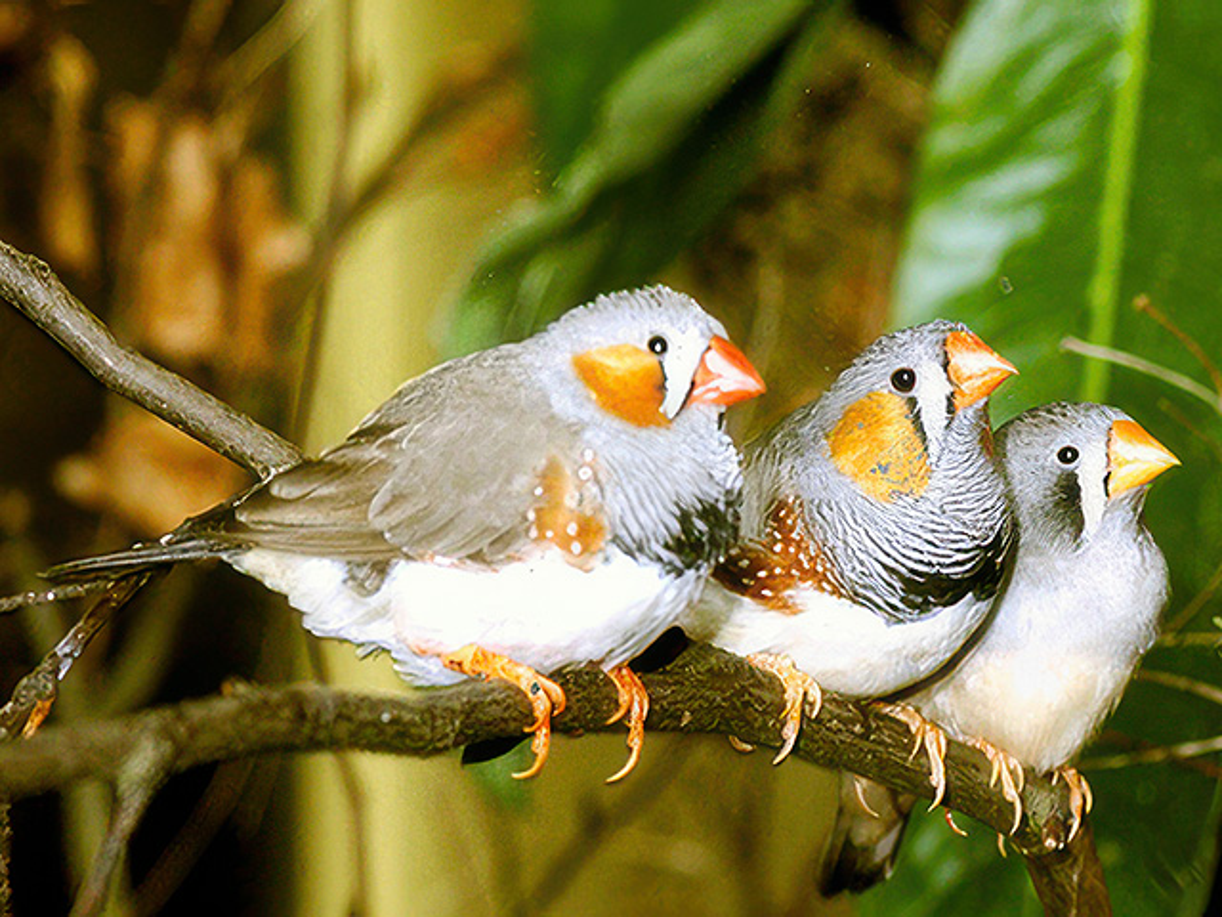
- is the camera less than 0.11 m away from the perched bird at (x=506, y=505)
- no
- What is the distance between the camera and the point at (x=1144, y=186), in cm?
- 33.8 cm
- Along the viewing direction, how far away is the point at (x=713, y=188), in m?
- 0.351 m
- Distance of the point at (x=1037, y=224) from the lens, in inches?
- 13.4 in
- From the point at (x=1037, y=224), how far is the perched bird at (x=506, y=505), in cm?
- 13.4 cm
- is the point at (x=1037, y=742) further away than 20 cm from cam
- yes
